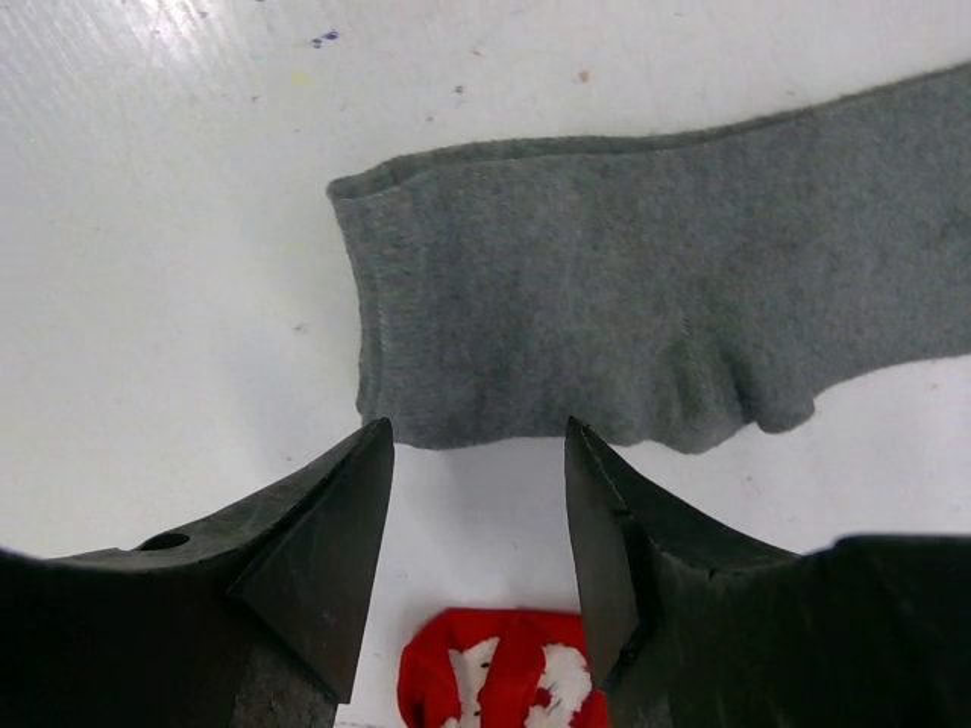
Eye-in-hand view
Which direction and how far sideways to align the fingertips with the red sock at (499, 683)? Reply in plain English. Looks like 6 millimeters to the right.
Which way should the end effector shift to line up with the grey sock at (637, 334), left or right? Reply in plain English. That's right.
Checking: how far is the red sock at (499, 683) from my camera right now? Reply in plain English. Depth: 226 millimeters.
